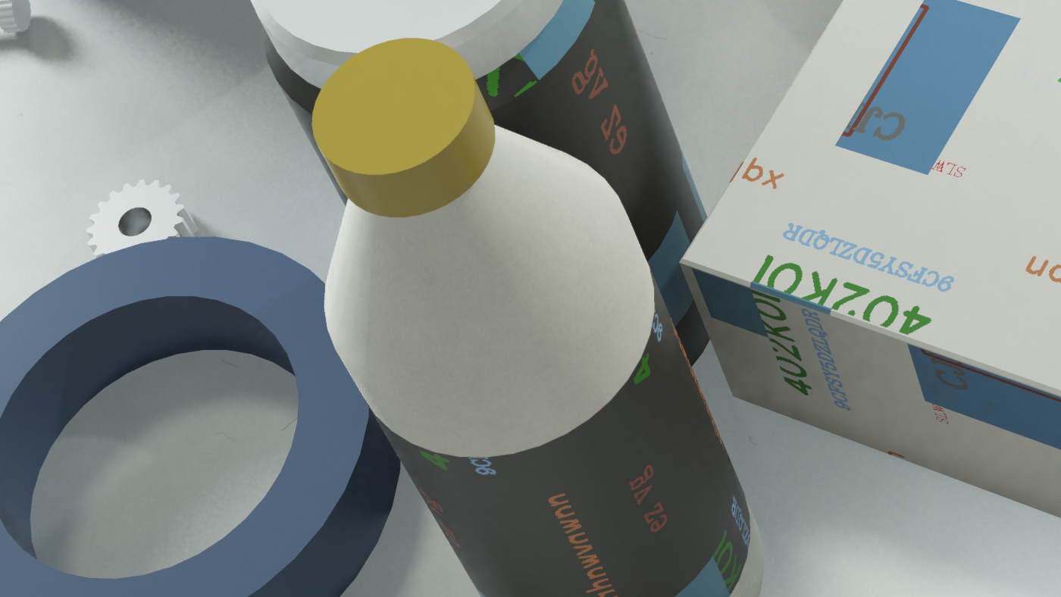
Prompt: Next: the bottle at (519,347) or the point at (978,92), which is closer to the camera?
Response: The bottle at (519,347).

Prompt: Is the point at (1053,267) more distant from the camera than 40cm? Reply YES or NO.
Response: YES.

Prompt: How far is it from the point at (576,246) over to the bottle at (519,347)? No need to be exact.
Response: About 2cm.

